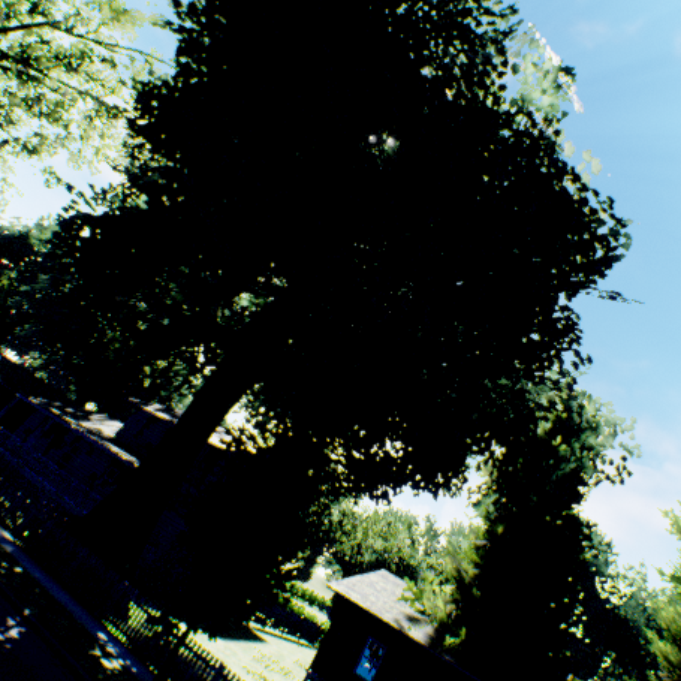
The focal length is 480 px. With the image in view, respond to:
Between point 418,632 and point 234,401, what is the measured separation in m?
13.6

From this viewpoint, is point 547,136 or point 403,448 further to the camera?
point 403,448

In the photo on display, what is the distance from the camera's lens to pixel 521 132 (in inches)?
760

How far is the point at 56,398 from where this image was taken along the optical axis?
5547 cm

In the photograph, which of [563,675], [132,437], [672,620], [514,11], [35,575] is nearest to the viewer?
[514,11]

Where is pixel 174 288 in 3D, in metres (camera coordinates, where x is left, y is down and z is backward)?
(8.75, -2.93, -26.93)

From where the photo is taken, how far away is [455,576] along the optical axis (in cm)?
2501

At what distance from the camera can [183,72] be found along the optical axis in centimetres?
1810

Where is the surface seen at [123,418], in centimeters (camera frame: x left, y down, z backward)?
(3200, 1140, -7716)

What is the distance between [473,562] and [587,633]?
64.4m

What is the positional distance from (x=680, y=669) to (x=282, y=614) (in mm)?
26704

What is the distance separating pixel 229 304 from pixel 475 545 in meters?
18.3

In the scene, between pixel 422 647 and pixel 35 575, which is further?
pixel 422 647

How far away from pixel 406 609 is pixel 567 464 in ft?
36.2

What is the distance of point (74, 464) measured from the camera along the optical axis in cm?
3920

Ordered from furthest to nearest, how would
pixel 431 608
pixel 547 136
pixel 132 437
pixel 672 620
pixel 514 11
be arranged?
pixel 132 437 → pixel 672 620 → pixel 431 608 → pixel 547 136 → pixel 514 11

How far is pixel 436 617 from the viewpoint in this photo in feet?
81.4

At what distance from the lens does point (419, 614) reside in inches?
979

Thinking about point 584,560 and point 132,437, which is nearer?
point 584,560

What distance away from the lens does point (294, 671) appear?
28.2 meters

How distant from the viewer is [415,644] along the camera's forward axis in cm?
2266

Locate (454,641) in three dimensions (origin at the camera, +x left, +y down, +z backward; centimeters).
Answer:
(-553, 1416, -2297)

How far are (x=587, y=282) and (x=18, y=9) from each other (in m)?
28.7
